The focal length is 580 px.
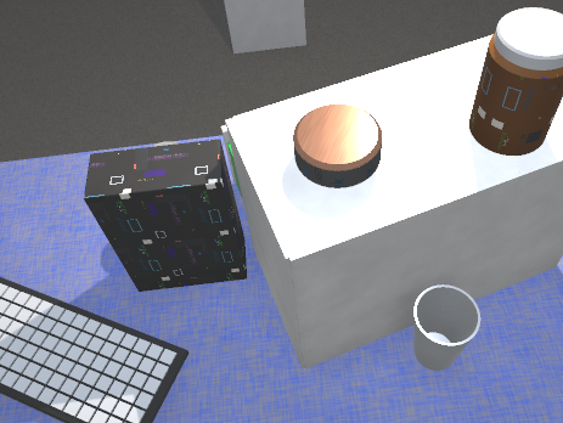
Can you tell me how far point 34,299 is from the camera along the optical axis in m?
0.800

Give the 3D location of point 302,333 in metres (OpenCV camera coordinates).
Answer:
(0.023, 0.134, 0.643)

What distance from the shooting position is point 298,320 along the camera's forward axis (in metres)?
0.612

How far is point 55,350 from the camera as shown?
755 mm

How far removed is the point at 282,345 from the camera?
2.464ft

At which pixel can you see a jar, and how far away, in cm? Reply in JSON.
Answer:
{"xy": [524, 79], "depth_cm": 47.4}

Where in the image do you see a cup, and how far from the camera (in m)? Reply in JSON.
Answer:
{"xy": [443, 323], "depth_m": 0.720}

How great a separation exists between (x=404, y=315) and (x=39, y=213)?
57.0 cm

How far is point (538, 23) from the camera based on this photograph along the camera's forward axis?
47.9cm

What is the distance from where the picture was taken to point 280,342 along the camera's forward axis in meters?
0.754

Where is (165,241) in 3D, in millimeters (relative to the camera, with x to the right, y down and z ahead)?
(-141, 36, 714)

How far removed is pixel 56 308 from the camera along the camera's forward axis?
790mm

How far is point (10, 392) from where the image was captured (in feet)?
2.403

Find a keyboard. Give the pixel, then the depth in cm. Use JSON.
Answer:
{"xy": [50, 356], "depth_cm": 75.1}

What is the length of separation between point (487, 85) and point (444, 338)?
353 mm
